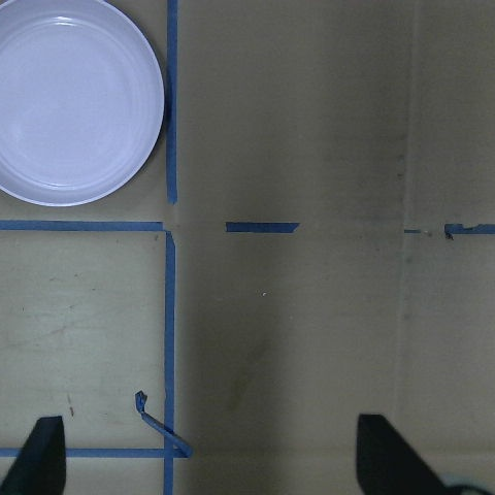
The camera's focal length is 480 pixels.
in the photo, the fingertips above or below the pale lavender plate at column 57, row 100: below
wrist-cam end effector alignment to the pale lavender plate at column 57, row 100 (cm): left: 13; up: 17
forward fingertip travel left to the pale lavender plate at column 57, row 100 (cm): 33
